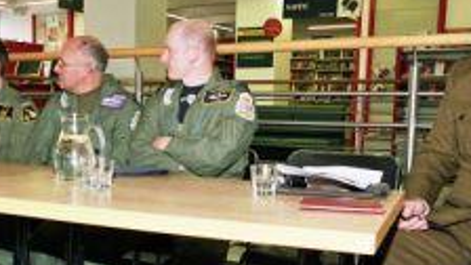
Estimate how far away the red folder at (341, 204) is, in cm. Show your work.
Edges: (299, 202), (383, 206)
Physical size: about 14.4 cm
Apparent size = sqrt((383 - 299)^2 + (206 - 202)^2) = 84 px
Focal length: about 700 px
Distance = focal length * physical size / apparent size = 700 * 14.4 / 84 = 120.0 cm
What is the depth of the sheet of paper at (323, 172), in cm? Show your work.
Edges: (276, 166), (381, 182)
Physical size: about 22.2 cm
Apparent size = sqrt((381 - 276)^2 + (182 - 166)^2) = 106 px
Distance = focal length * physical size / apparent size = 700 * 22.2 / 106 = 146.6 cm
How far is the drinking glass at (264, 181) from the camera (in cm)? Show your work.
Edges: (264, 162), (264, 196)
Physical size: about 6.7 cm
Apparent size = 196 - 162 = 34 px
Distance = focal length * physical size / apparent size = 700 * 6.7 / 34 = 137.9 cm
